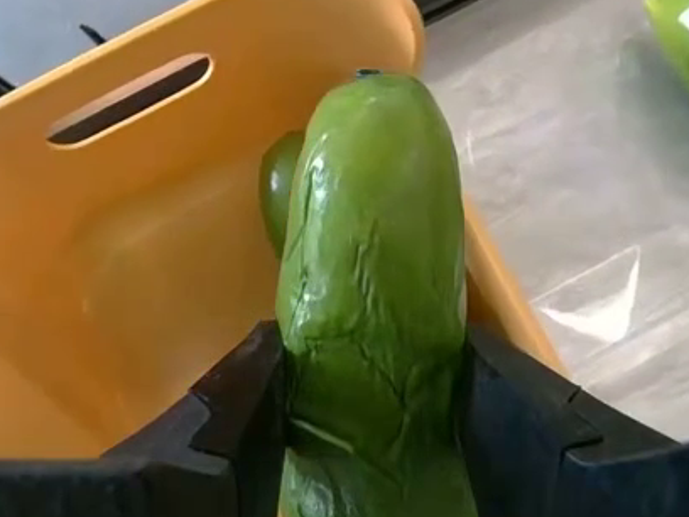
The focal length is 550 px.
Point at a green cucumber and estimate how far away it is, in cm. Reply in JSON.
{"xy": [370, 269], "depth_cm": 8.2}
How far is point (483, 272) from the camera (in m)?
0.141
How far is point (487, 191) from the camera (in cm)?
19.3
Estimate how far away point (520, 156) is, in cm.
19.4
